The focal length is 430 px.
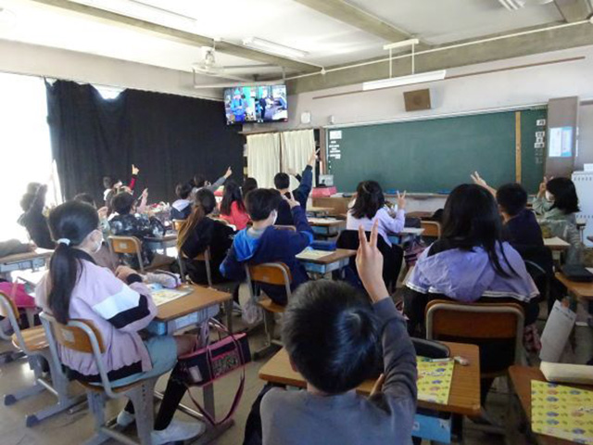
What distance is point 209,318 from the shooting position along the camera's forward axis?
2.29 meters

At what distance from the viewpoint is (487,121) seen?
6047 mm

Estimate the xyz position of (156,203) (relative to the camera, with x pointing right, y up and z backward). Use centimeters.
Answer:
(-238, 32, -729)

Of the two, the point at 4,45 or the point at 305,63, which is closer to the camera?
the point at 4,45

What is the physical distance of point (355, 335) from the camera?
2.76ft

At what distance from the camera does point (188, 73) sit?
7.72 metres

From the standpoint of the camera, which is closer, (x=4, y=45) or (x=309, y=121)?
(x=4, y=45)

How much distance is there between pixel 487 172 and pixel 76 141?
19.8ft

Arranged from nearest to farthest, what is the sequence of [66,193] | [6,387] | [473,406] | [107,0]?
1. [473,406]
2. [6,387]
3. [107,0]
4. [66,193]

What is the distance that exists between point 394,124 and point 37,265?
531 cm

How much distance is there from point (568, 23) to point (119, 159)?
655cm

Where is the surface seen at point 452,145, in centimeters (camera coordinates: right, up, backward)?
(232, 115, -638)

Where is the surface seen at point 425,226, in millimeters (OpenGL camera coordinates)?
(1451, -47, -4820)

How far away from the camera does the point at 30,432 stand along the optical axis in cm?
239

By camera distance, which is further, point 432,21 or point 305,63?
point 305,63

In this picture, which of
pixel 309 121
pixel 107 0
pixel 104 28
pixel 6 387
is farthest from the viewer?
pixel 309 121

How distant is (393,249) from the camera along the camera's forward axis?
3.82m

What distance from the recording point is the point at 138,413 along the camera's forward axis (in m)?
2.00

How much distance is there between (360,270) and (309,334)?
28 cm

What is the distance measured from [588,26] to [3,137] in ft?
24.9

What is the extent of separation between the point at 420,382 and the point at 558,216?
3516mm

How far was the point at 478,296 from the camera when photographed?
1.95 meters

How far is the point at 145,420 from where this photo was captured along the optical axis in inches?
79.1
